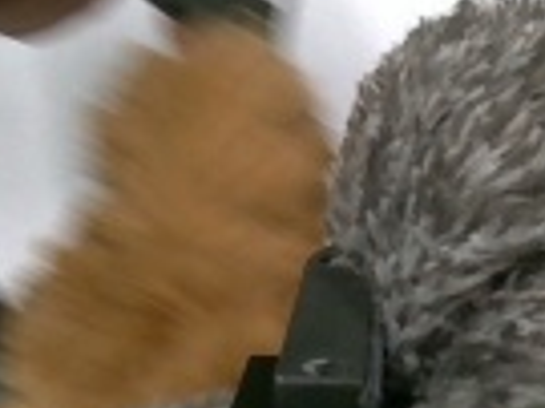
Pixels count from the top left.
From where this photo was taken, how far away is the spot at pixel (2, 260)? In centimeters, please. That's 29.4 centimeters.
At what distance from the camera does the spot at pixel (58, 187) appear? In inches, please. Maybe 12.2 inches.
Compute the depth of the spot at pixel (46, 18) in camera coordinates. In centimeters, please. Somewhere near 20.3 centimeters.
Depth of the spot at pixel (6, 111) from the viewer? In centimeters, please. About 33.4 centimeters from the camera.
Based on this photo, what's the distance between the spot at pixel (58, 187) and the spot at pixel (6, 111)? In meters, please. I get 0.045 meters.
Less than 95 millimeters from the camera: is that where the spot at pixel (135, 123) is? no
